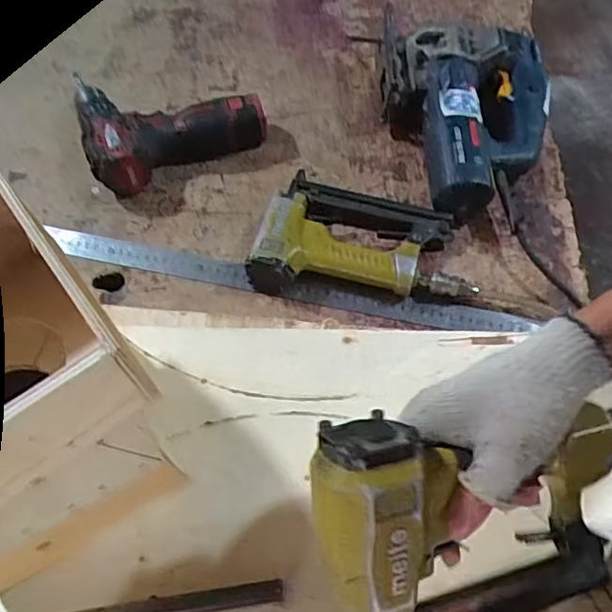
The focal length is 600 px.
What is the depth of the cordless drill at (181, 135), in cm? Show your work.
Edges: (76, 115), (266, 138)
Physical span ≈ 23.1 cm
Span in the image = √((266 - 76)² + (138 - 115)²) = 191 px
Depth = focal length · physical span / span in the image = 600 · 23.1 / 191 = 72.6 cm
